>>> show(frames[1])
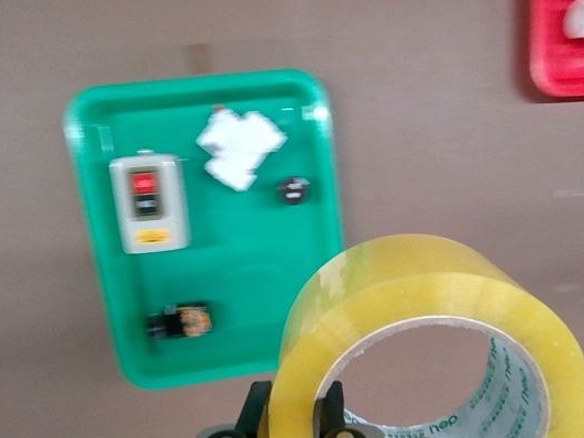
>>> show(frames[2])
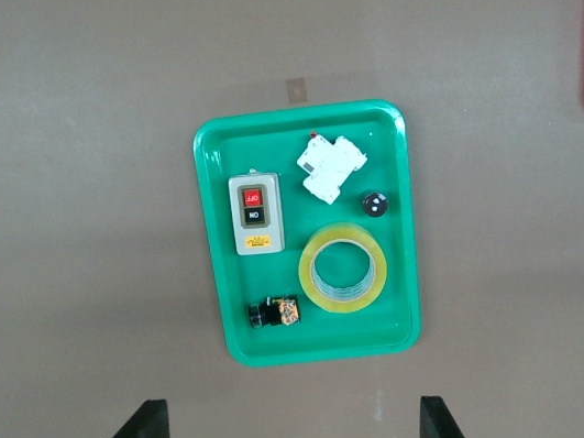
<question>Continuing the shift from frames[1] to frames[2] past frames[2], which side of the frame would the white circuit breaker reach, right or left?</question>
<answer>right</answer>
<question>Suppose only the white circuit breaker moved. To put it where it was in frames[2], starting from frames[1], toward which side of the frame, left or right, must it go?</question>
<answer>right</answer>
